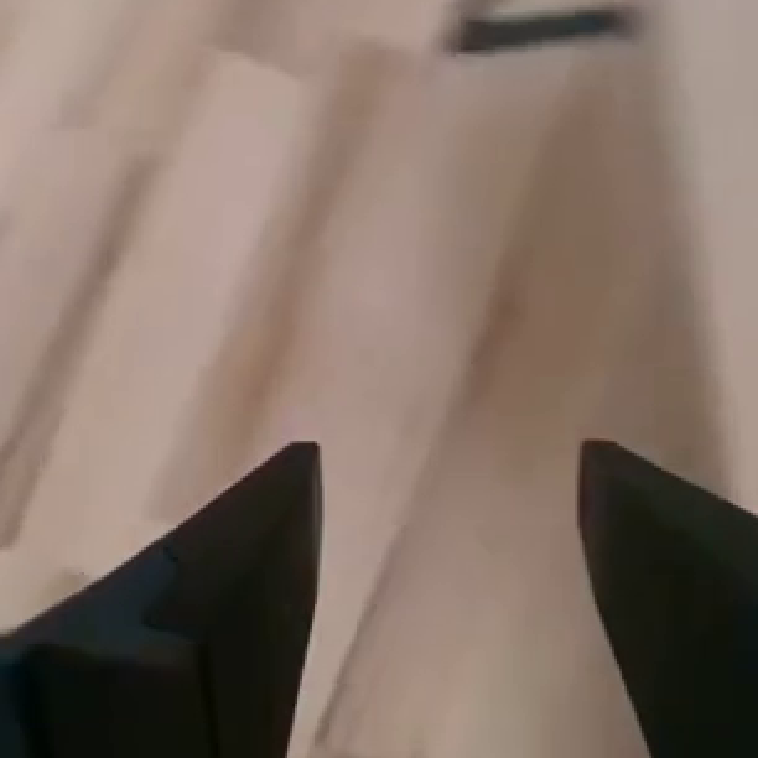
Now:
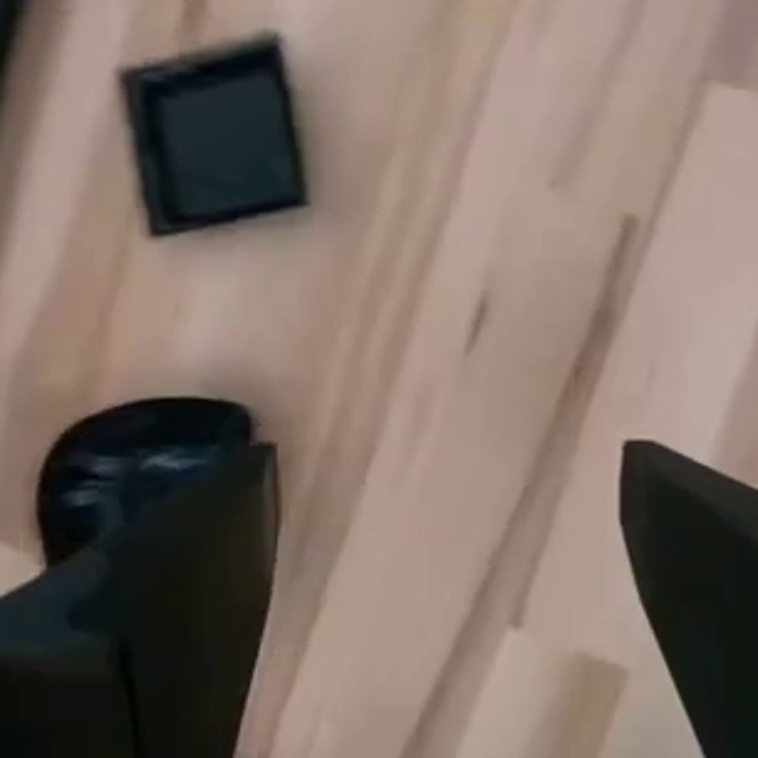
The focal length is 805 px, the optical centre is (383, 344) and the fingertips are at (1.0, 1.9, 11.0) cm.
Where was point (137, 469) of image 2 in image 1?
out of view
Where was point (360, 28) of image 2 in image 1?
out of view
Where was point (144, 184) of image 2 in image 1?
out of view
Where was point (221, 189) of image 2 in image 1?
out of view
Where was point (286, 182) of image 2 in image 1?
out of view
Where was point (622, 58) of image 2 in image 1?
[143, 12]
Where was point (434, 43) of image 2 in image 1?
out of view
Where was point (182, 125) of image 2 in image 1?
out of view
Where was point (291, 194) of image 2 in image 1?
out of view
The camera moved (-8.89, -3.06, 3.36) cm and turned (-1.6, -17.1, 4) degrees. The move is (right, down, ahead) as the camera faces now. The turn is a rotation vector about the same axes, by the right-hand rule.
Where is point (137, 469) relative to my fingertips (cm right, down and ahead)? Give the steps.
In image 1: out of view, so can't triangulate
Estimated depth ≈ 29.0 cm
Right of the camera = (x - centre x) × depth / focal length = (137 - 383) × 29.0 / 805 = -8.9 cm
Down from the camera = (y - centre y) × depth / focal length = (469 - 344) × 29.0 / 805 = 4.5 cm
From the fingertips = (right, down, depth) - fingertips = (-8.9, 4.5, 29.0) - (1.0, 1.9, 11.0) = (-9.9, 2.6, 18.0) cm
Between the fingers? no
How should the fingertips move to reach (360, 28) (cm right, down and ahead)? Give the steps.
In image 1: out of view, so can't triangulate
Estimated depth ≈ 28.8 cm
Right of the camera = (x - centre x) × depth / focal length = (360 - 383) × 28.8 / 805 = -0.8 cm
Down from the camera = (y - centre y) × depth / focal length = (28 - 344) × 28.8 / 805 = -11.3 cm
From the fingertips = (right, down, depth) - fingertips = (-0.8, -11.3, 28.8) - (1.0, 1.9, 11.0) = (-1.8, -13.2, 17.8) cm
Between the fingers? no
